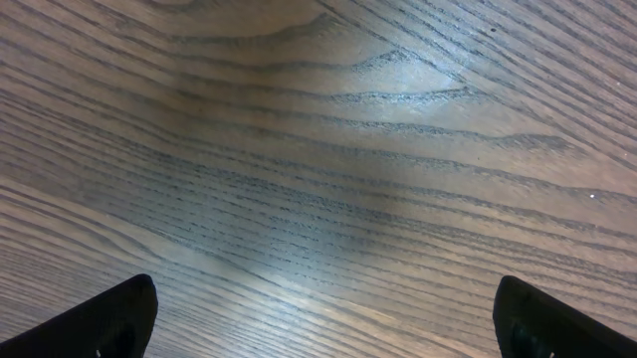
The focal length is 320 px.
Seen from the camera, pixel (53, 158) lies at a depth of 14 cm.
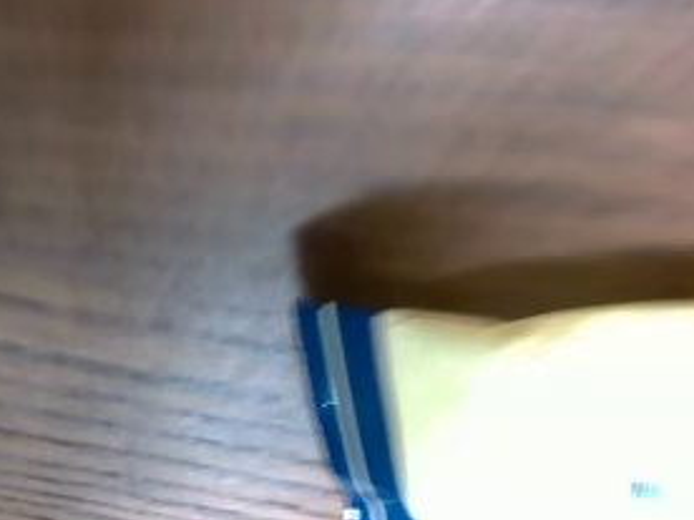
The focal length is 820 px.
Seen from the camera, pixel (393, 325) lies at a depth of 13 cm.
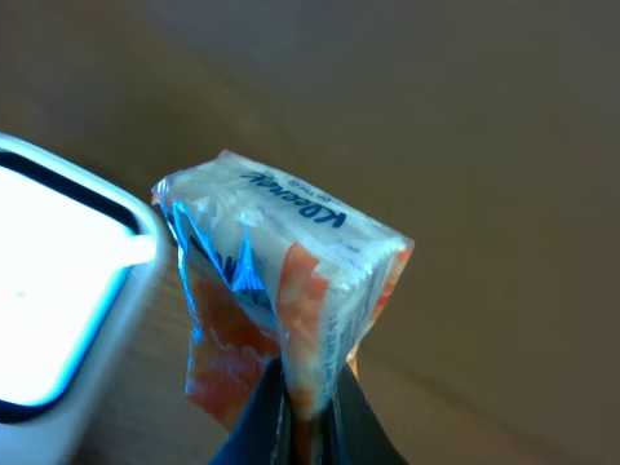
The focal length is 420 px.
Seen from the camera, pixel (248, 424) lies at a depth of 7 cm.
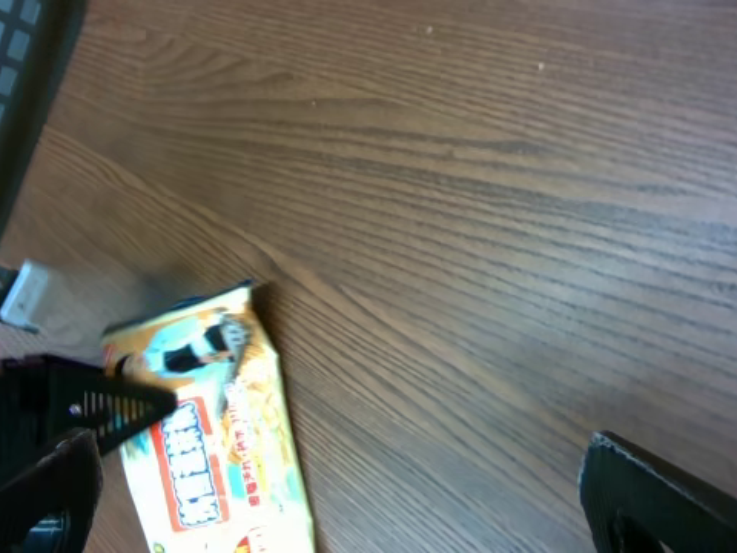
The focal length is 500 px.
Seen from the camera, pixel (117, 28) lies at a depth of 46 cm.
